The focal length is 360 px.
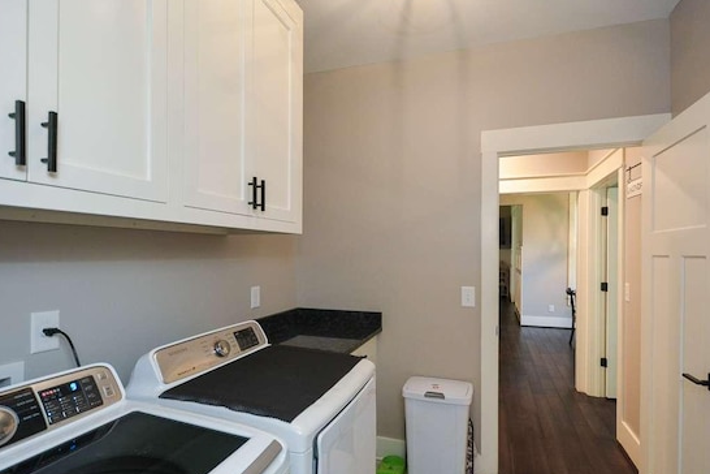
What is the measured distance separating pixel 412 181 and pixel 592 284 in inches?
82.5

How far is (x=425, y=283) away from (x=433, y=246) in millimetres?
237

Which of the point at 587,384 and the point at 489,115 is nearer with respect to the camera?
the point at 489,115

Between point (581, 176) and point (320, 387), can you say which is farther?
point (581, 176)

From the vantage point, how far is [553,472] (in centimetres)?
219

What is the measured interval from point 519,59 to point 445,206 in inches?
37.4

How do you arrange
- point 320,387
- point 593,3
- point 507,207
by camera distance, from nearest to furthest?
point 320,387 < point 593,3 < point 507,207

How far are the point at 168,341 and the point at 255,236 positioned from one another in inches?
30.5

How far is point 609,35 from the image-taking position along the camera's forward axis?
1994mm

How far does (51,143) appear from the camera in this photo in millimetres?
787

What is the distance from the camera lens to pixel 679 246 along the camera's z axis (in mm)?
1516

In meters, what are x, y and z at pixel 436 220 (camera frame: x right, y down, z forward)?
(0.52, -0.10, 2.29)

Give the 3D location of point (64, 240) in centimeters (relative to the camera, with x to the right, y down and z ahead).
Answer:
(-91, 1, 116)

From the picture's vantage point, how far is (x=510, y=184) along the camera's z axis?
4.07 metres

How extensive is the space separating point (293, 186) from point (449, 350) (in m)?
1.39

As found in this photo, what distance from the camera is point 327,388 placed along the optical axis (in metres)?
1.13

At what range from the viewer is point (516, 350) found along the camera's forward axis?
189 inches

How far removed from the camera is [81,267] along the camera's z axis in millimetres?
1203

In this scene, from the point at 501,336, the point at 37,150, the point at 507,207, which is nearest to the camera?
the point at 37,150

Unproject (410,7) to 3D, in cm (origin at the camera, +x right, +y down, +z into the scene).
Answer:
(29, -118, 190)

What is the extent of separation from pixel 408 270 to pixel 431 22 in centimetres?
143

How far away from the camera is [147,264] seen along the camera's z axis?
1434mm

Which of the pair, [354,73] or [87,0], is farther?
[354,73]
